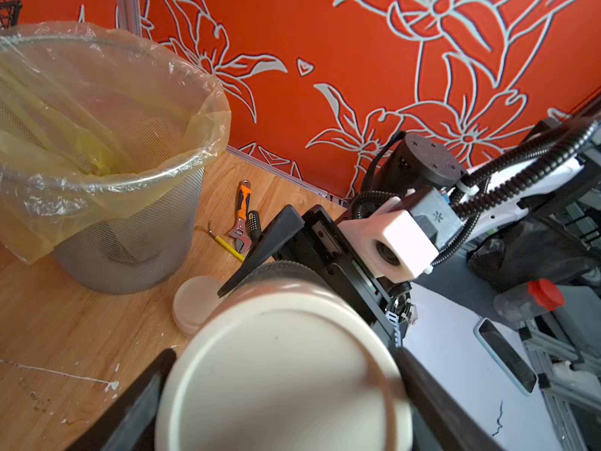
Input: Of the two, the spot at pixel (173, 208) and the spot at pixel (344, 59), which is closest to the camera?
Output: the spot at pixel (173, 208)
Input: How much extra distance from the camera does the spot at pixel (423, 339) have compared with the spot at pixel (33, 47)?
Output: 0.328m
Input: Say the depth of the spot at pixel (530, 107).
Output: 0.579m
